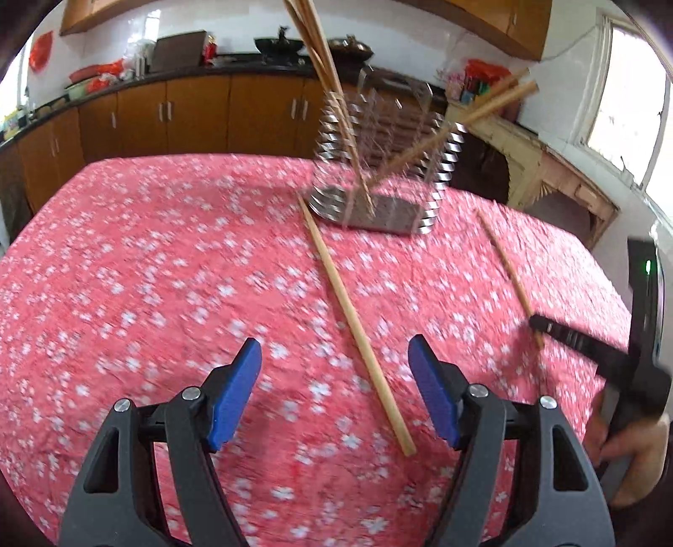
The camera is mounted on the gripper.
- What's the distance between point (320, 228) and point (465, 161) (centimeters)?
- About 146.2 cm
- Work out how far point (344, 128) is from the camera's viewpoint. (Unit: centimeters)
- About 20.9 cm
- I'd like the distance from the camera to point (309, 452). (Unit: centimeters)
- About 11.0 cm
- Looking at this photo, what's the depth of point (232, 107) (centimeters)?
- About 103.4 cm
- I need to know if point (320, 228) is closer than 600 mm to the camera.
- Yes
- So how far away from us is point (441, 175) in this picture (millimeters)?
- About 230 mm
